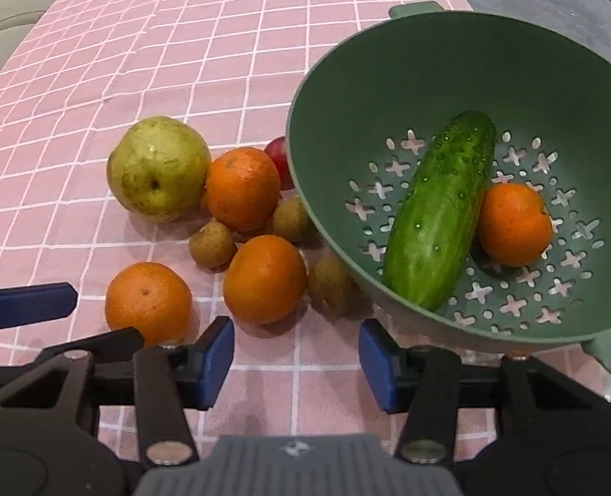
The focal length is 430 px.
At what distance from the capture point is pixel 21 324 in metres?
0.168

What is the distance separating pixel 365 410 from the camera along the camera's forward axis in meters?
0.198

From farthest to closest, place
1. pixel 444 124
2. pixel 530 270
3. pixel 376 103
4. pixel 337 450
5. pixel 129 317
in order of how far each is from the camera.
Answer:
pixel 444 124 > pixel 376 103 > pixel 530 270 > pixel 129 317 > pixel 337 450

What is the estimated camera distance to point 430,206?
17.2 cm

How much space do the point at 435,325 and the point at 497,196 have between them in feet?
0.348

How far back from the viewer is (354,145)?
0.243 meters

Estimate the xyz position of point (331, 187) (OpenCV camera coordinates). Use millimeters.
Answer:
(14, -31, 222)

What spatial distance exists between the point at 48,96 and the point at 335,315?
0.380 meters

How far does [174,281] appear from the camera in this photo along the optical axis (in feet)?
0.691

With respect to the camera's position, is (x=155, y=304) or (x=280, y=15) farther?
(x=280, y=15)

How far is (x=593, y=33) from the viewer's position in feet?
3.143

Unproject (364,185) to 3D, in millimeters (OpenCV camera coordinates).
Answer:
(35, -37, 253)

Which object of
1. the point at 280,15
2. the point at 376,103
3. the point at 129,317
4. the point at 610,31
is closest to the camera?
the point at 129,317

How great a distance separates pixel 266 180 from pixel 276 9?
0.264m

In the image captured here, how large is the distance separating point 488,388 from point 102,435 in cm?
20.2

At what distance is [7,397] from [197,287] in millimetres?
180

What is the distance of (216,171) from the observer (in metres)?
0.232

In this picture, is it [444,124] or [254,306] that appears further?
[444,124]

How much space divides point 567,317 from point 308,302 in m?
0.138

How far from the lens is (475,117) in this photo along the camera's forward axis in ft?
0.775

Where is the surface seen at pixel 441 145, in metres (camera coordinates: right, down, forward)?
(0.069, -0.051, 0.207)

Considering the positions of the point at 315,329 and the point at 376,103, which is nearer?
the point at 315,329

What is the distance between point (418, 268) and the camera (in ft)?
0.518
